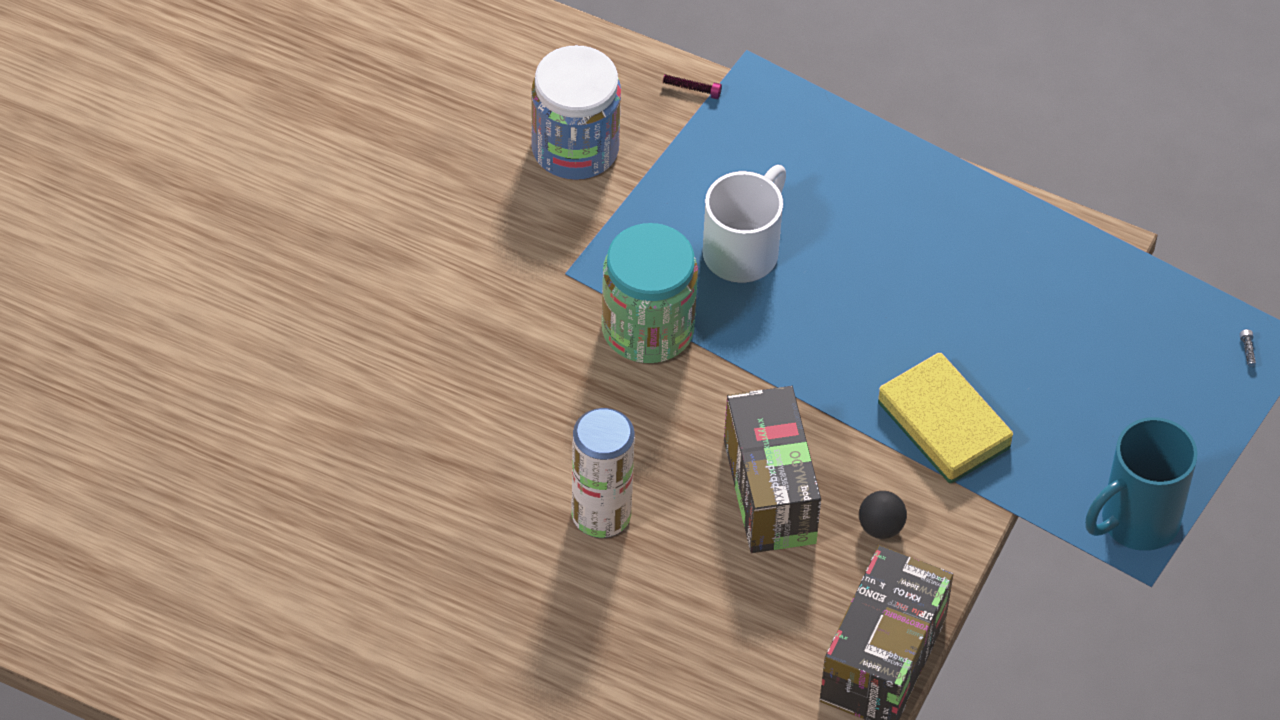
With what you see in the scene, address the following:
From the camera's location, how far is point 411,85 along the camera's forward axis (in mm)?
3851

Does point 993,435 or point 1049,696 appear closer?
point 993,435

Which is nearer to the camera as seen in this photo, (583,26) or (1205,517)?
(583,26)

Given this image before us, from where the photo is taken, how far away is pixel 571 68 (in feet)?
12.23

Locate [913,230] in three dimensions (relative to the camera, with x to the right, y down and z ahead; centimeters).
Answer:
(25.5, -12.1, 376.4)

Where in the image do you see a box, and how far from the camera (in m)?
(885,636), 3.425 m

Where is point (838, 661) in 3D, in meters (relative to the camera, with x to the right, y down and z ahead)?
(0.168, 0.255, 3.410)

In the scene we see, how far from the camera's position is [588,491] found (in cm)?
350.4

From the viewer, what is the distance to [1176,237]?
4.93 m

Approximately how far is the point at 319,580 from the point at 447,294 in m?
0.33

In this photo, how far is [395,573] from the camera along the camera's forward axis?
353.9 centimetres

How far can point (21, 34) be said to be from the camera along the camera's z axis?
3.88 metres

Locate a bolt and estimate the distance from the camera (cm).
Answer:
(1248,346), 368.6 cm

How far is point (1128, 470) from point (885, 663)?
28.0 centimetres

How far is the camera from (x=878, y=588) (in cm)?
345.2

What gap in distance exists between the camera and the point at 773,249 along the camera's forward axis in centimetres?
370.8

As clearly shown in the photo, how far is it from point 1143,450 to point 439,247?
681 millimetres

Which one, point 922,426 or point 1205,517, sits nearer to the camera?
point 922,426

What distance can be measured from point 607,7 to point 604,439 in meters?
1.74
